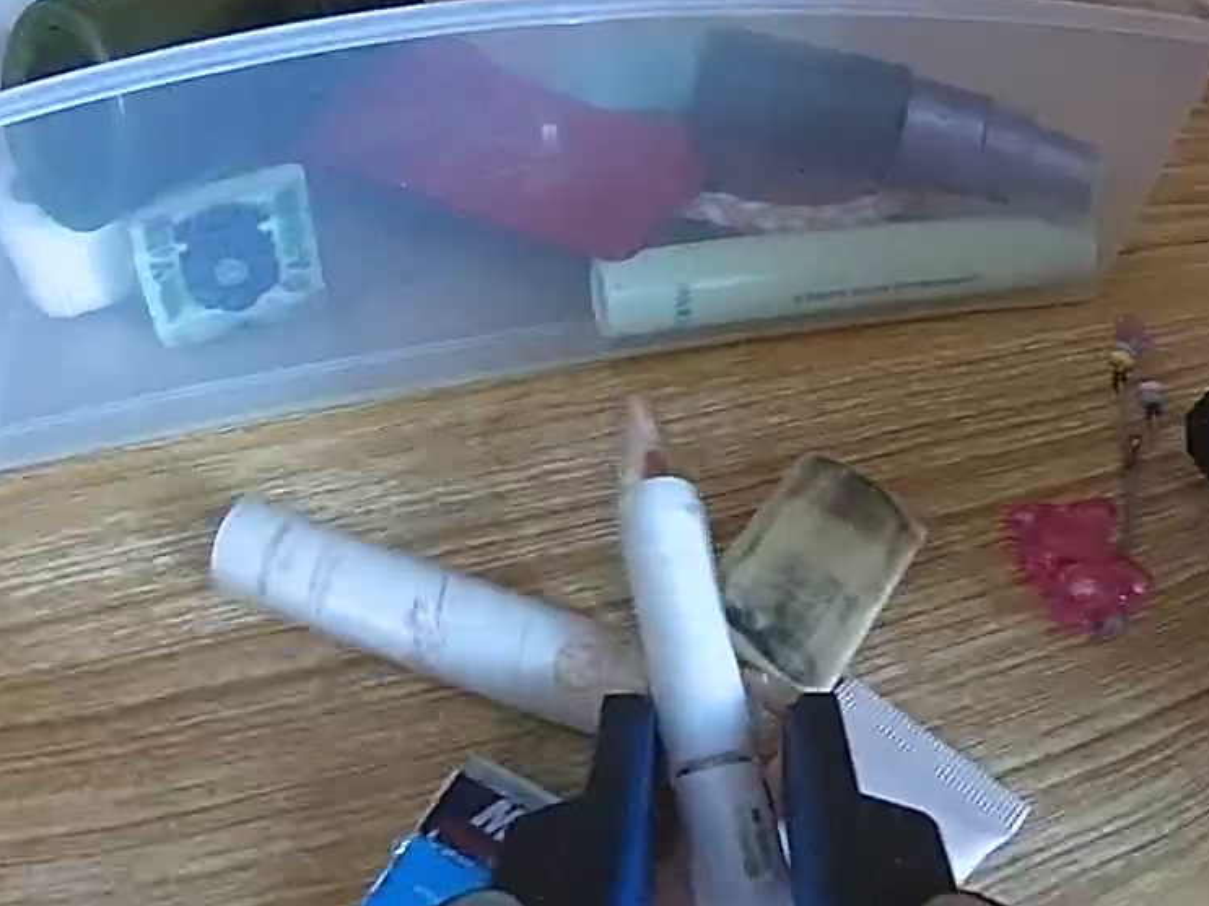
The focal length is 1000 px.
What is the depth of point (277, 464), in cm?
16.0
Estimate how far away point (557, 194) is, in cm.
14.6
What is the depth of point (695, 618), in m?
0.122
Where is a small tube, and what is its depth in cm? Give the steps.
Location: (503, 646)
Endpoints: (408, 668), (443, 570)
Size in pixels = √((443 − 408)² + (668 − 570)²) = 104 px
True size ≈ 1.5 cm
Depth = focal length × true size / size in pixels = 1000 × 1.5 / 104 = 14.4 cm
